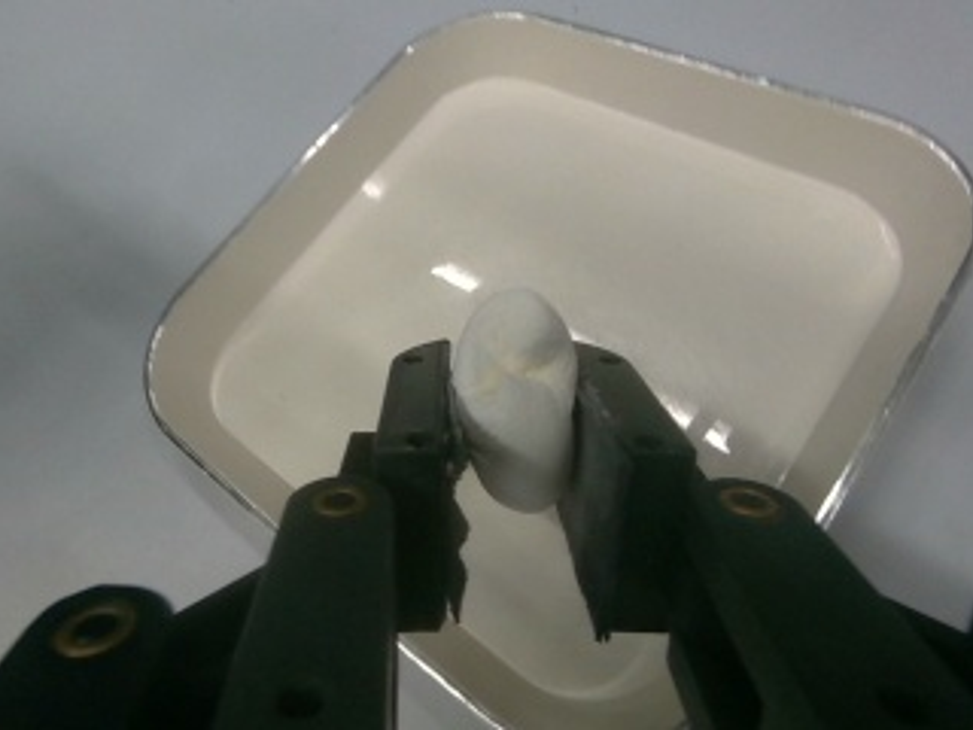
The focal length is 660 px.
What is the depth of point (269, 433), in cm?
16.8
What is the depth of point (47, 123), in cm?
25.3
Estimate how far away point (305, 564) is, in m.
0.06
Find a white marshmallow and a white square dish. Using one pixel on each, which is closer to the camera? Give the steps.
White marshmallow: at (518, 399), depth ≈ 8.7 cm
White square dish: at (649, 199), depth ≈ 17.1 cm
Depths: 8.7 < 17.1
Answer: white marshmallow
